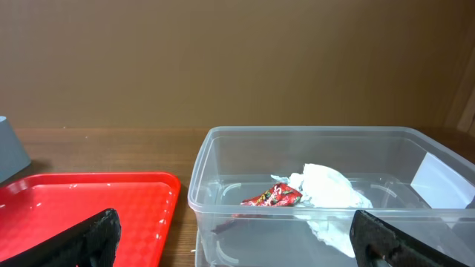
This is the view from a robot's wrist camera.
| the white tissue left-right relation to gripper | Right. |
| the red tray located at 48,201 L-R distance from jaws | Left by 0.303 m. |
| the red snack wrapper located at 280,196 distance from fingertips | 0.274 m. |
